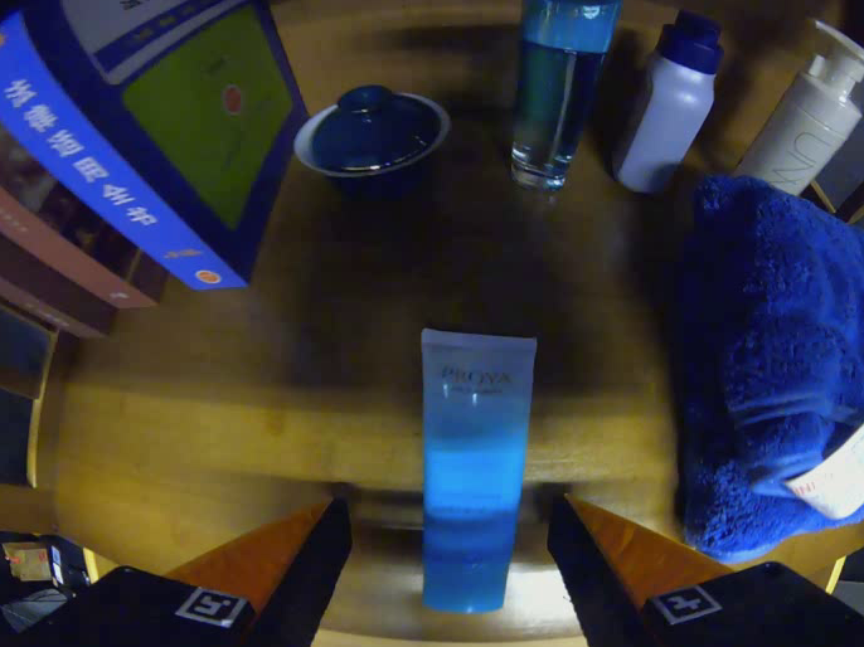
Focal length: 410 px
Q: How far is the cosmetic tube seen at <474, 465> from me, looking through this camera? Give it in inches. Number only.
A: 5.6
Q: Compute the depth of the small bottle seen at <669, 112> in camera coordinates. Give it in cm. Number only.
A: 13.9
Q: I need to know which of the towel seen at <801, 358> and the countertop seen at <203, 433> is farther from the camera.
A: countertop
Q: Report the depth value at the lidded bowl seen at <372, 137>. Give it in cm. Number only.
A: 16.1
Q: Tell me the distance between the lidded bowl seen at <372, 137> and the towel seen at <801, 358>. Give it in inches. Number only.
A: 7.7
